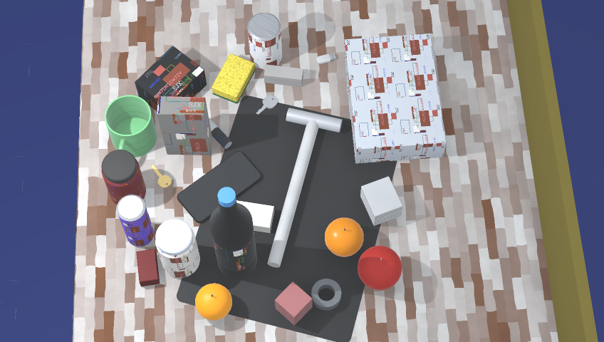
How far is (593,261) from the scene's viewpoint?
3.199 meters

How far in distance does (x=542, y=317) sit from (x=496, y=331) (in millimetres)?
92

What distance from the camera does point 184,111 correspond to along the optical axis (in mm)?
2172

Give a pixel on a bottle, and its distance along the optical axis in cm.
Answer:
(233,236), 203.4 cm

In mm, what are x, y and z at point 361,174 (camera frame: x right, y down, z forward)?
(117, 6, 2301)

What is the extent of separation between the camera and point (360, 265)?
85.06 inches

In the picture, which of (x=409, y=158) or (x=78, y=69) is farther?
(x=78, y=69)

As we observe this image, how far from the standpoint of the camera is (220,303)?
212.8cm

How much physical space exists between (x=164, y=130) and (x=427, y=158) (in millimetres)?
521

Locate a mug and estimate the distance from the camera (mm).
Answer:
(131,125), 2349 mm

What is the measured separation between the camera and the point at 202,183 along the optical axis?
2.287m

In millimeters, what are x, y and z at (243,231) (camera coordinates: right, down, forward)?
(-101, 106, 2039)

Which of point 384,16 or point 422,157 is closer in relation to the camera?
point 422,157

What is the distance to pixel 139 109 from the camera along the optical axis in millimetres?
2319

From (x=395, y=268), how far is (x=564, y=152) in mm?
371

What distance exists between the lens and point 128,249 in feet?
7.346

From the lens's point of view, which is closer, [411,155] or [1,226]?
[411,155]

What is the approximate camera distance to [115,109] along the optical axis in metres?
2.295

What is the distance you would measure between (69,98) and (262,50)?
1255mm
